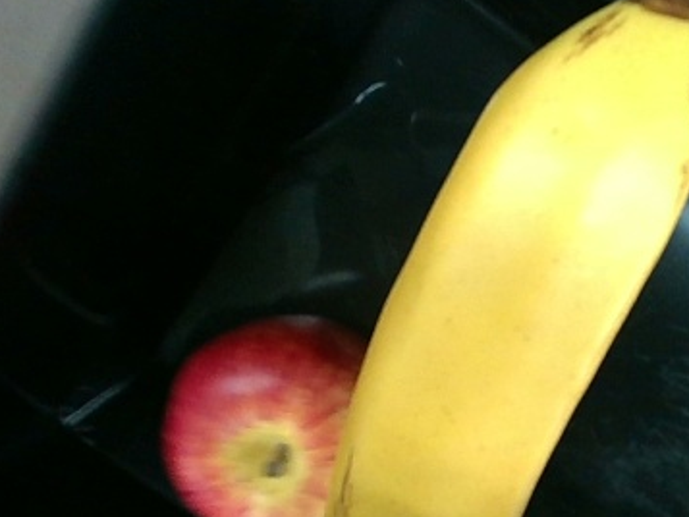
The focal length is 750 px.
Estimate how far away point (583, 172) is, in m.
0.108
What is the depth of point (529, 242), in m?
0.112
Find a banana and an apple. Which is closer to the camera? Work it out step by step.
Banana: pixel (549, 226), depth ≈ 11.0 cm
Apple: pixel (255, 409), depth ≈ 21.4 cm
Comparison: 11.0 < 21.4
Closer to the camera: banana
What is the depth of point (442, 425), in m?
0.121
